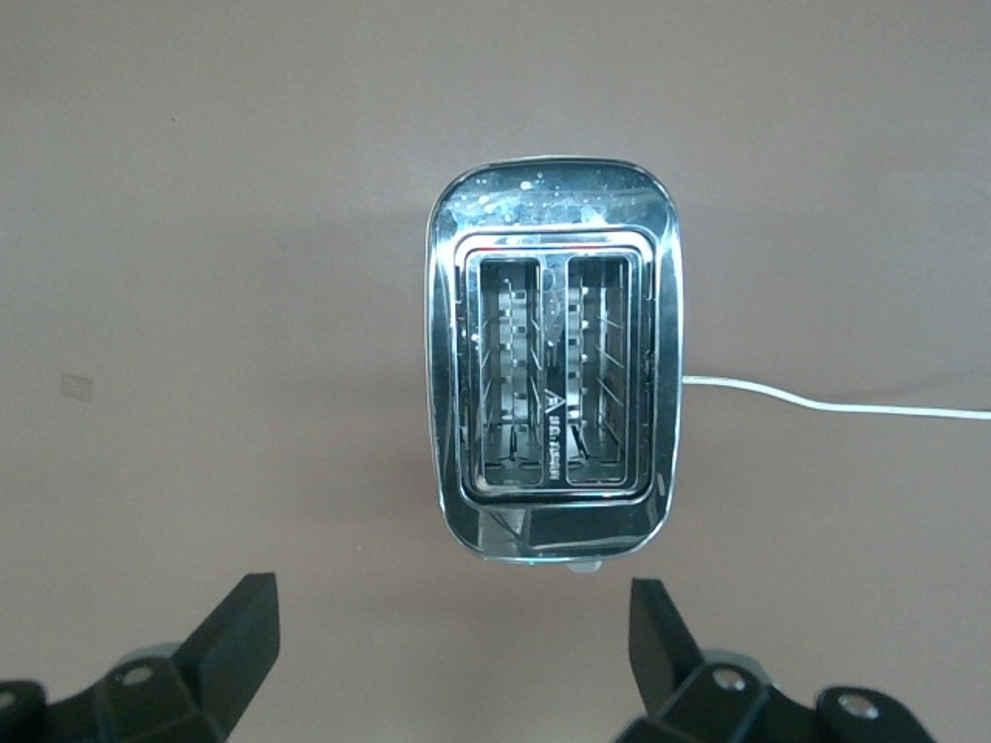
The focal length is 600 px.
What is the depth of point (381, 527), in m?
0.57
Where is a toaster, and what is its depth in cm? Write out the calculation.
Location: (550, 380)
Edge pixels: (554, 158), (554, 562)
Size in pixels = 562 - 158 = 404 px
Physical size ≈ 24.7 cm
Depth = focal length * physical size / size in pixels = 600 * 24.7 / 404 = 36.7 cm
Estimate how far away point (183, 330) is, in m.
0.54
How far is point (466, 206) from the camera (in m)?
0.35
